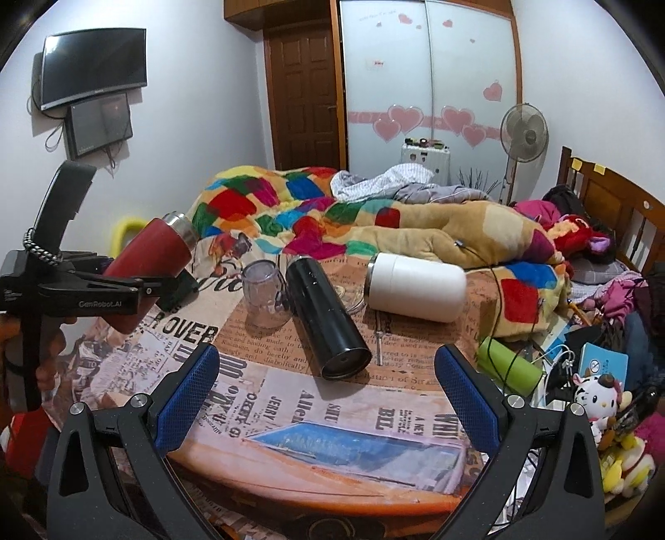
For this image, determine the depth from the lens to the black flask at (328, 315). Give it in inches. 12.1 in.
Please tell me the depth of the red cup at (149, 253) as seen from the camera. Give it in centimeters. 18.8 cm.
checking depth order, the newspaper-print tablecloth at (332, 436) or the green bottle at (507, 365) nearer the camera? The newspaper-print tablecloth.
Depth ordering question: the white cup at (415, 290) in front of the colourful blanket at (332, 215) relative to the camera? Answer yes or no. Yes.
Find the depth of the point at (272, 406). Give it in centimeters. 27.5 cm.
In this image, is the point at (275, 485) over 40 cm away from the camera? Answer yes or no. No.
